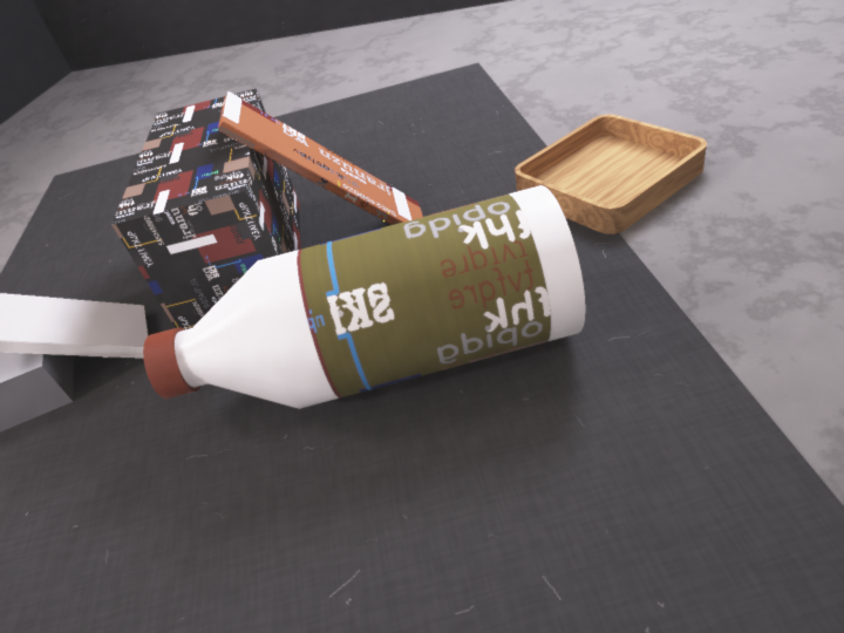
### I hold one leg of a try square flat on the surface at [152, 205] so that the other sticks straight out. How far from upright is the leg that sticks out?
0 degrees

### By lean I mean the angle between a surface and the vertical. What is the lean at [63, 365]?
0 degrees

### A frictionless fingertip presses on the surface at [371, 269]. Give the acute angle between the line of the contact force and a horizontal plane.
67 degrees

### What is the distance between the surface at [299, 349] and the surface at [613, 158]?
25.6 centimetres

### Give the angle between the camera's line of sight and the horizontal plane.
41 degrees

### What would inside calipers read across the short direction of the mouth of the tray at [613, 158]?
7.4 centimetres

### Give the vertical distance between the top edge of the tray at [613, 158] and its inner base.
1.4 centimetres

